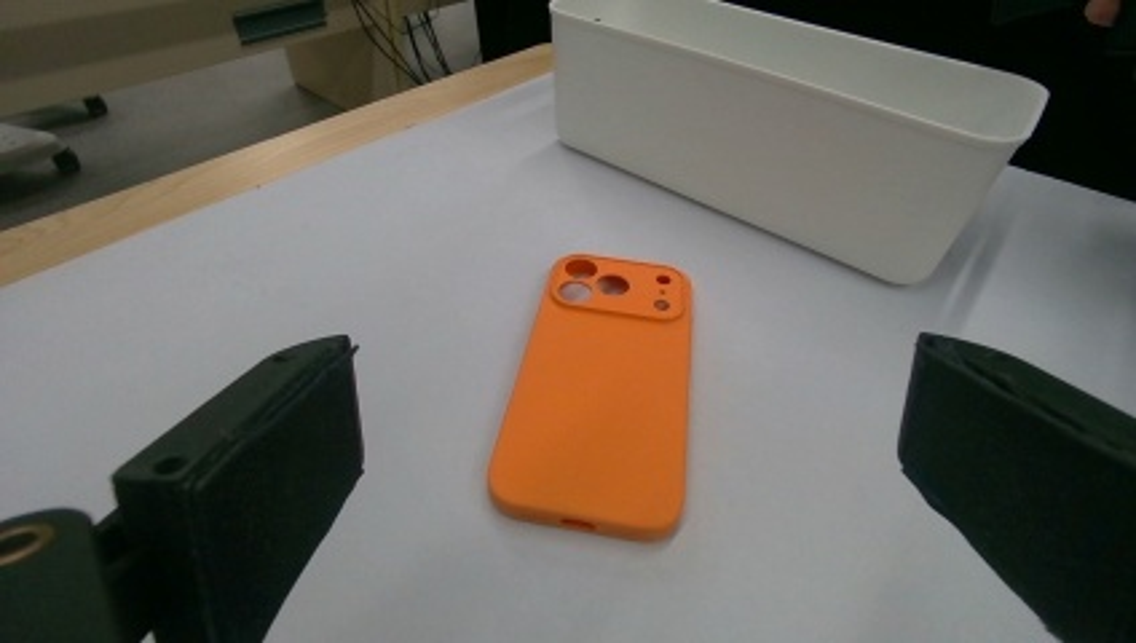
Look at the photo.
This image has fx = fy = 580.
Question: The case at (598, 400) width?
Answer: 2.9 inches

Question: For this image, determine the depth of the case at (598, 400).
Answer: 9.7 inches

